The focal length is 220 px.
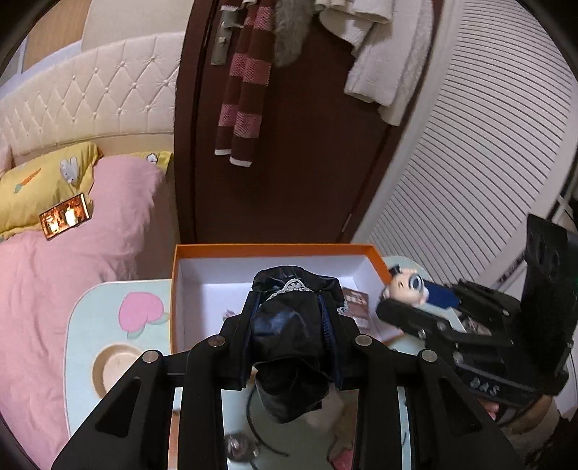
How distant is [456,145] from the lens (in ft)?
1.663

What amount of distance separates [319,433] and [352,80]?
763 millimetres

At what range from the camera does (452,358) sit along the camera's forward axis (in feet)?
0.276

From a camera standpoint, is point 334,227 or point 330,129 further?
point 334,227

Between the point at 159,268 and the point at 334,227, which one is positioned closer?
the point at 159,268

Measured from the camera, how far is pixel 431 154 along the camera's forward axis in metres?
0.609

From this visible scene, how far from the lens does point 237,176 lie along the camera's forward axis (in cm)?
72.9

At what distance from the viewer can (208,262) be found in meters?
0.223

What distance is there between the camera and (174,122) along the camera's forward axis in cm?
53.9

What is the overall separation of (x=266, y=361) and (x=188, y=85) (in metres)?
0.684

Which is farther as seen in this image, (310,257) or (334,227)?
(334,227)

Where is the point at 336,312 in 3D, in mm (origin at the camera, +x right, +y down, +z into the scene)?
(22, 31, 96)

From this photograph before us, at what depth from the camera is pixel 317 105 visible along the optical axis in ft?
1.950

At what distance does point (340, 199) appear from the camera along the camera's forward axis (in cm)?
87.6

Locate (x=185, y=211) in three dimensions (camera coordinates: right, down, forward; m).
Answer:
(-0.381, -0.118, 0.775)

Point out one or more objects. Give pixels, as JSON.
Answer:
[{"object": "dark satin lace-trimmed pouch", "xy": [289, 332]}]

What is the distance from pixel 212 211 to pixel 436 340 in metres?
0.820

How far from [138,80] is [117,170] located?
0.282 metres
